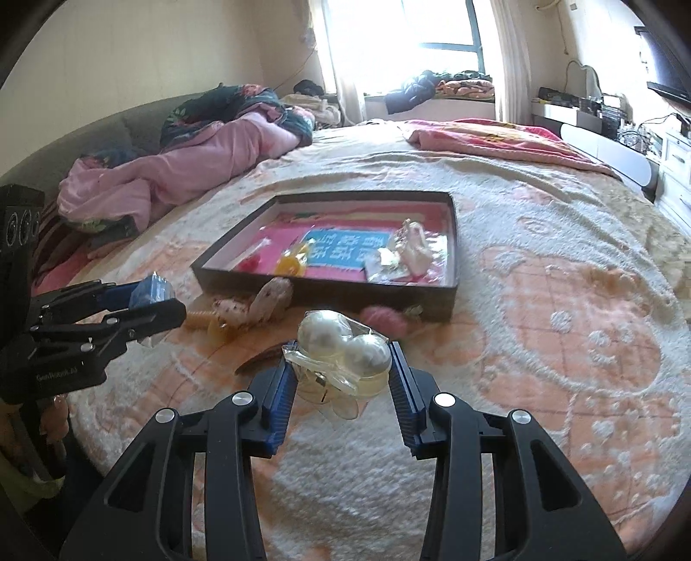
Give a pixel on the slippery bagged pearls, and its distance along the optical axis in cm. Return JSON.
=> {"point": [345, 350], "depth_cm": 10}
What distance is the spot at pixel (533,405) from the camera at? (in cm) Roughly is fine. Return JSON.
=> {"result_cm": 13}
